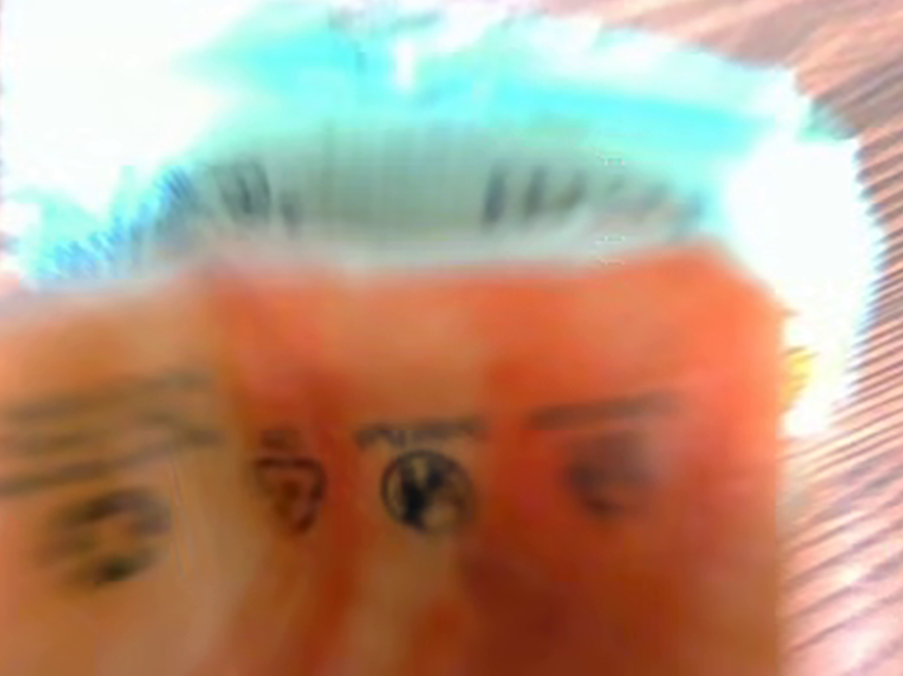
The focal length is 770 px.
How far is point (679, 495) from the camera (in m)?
0.18
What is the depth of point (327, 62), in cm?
16.2
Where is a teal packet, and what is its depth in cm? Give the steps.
Position in the image: (232, 117)
Opposite edges: (4, 93), (878, 266)
Size in the image = sqrt((878 - 4)^2 + (266 - 93)^2) = 891 px
Real size ≈ 19.6 cm
Distance from the camera = focal length * real size / size in the image = 770 * 19.6 / 891 = 16.9 cm
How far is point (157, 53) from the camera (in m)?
0.16
